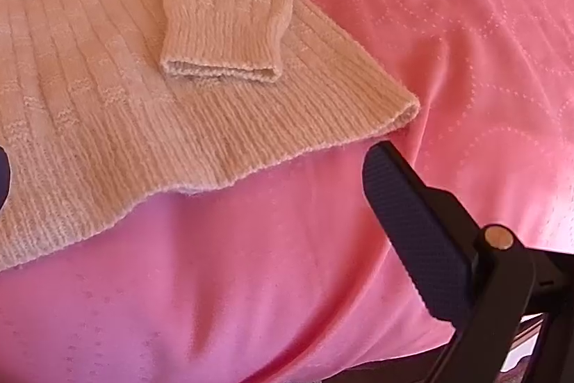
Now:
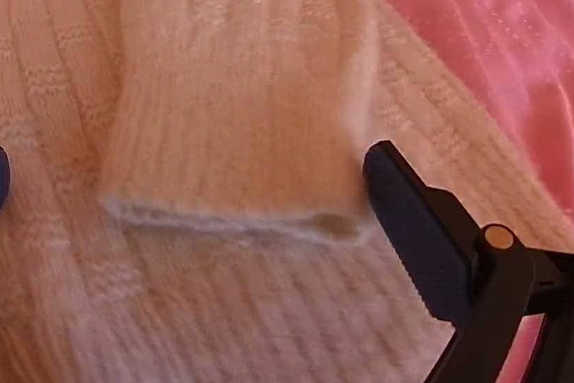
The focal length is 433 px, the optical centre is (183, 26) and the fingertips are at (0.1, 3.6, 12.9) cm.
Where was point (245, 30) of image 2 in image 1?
[221, 7]
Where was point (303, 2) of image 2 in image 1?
out of view
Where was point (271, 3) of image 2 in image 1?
out of view
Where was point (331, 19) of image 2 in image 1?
[266, 3]
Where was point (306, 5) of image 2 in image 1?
out of view
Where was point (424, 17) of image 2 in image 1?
[332, 3]
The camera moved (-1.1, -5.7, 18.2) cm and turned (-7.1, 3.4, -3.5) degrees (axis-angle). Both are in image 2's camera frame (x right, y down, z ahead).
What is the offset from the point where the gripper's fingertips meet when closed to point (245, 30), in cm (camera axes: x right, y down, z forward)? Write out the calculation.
Same point in image 1: (221, 7)
Lens distortion: small
Corrected for the turn = (221, 7) rotated by (7.1, -3.4, 3.5) degrees = (198, -46)
Shift in y = -46 − 30 = -76 px
Pixels from centre = -46 − 26 = -72 px
Depth = (focal length × move down − pixels from centre × move ahead) / shift = (433 × (-5.7) − (-72) × 18.2) / (-76) = (-2468.1 − (-1310.4)) / (-76) = -1157.7 / (-76) = 15.2 cm
Right of the camera = (x − centre x) × depth / focal length = (245 − 183) × 15.2 / 433 = 2.2 cm
Down from the camera = (y − centre y) × depth / focal length = (30 − 26) × 15.2 / 433 = 0.1 cm
Offset = (right, down, depth) − fingertips = (2.2, 0.1, 15.2) − (0.1, 3.6, 12.9) = (2.1, -3.5, 2.3) cm
Would the fingertips close on that exact spot? no
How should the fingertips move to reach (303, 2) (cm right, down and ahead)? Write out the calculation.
Same point in image 1: out of view, so can't triangulate
Estimated depth ≈ 17.6 cm
Right of the camera = (x − centre x) × depth / focal length = (303 − 183) × 17.6 / 433 = 4.9 cm
Down from the camera = (y − centre y) × depth / focal length = (2 − 26) × 17.6 / 433 = -1.0 cm
Offset = (right, down, depth) − fingertips = (4.9, -1.0, 17.6) − (0.1, 3.6, 12.9) = (4.8, -4.6, 4.7) cm
Would the fingertips close on that exact spot? no
